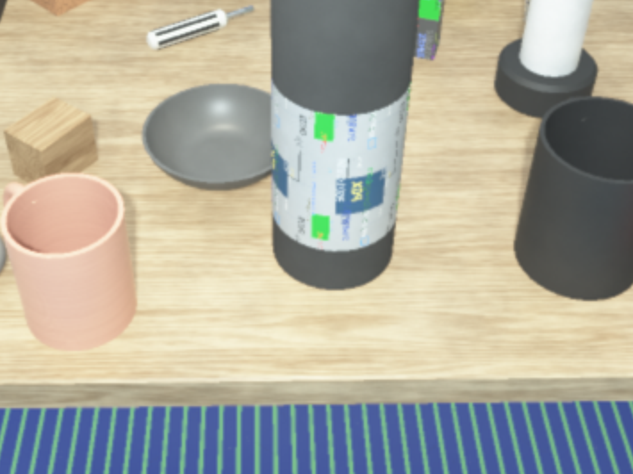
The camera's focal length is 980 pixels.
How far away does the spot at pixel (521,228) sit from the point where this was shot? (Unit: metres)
Approx. 0.692 m
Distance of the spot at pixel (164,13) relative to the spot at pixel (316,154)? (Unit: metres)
Approx. 0.397 m
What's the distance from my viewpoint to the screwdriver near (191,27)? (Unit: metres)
Approx. 0.886 m
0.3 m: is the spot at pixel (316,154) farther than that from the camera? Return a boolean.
True
